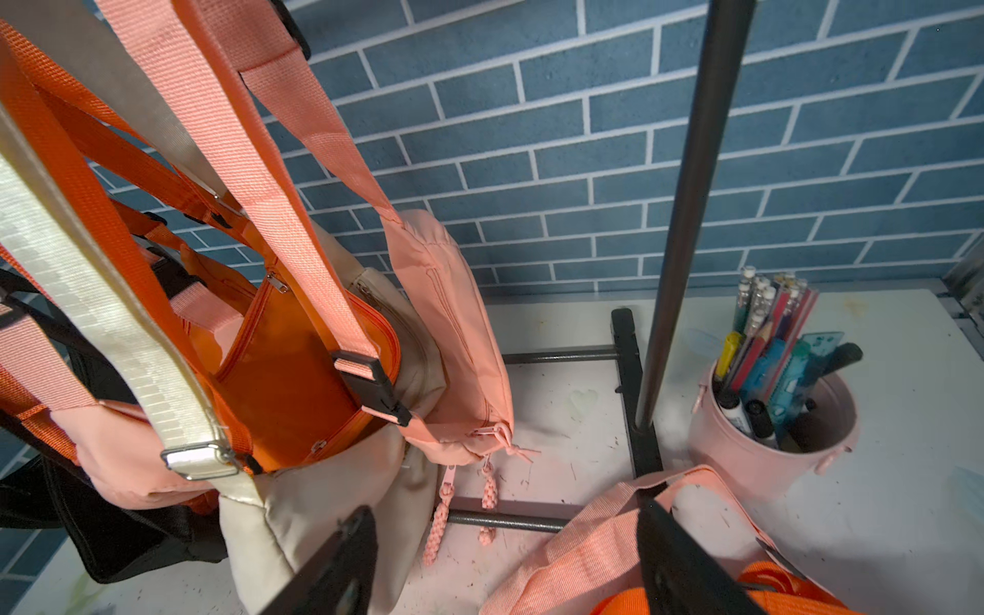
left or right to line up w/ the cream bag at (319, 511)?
Left
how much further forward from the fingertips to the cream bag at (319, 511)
85 millimeters
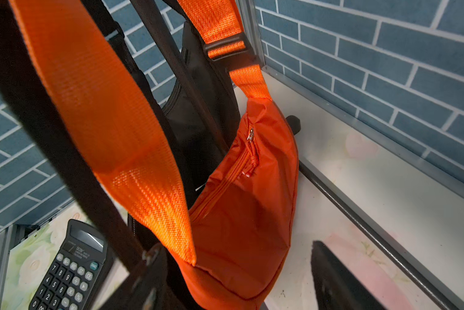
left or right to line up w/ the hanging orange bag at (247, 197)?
Right
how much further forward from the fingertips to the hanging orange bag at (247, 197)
160 millimeters
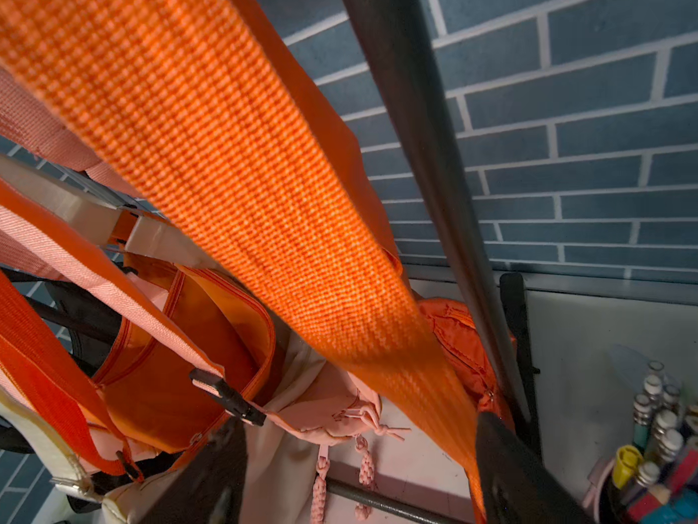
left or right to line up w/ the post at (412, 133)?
Right
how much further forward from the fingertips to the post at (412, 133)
29 millimeters
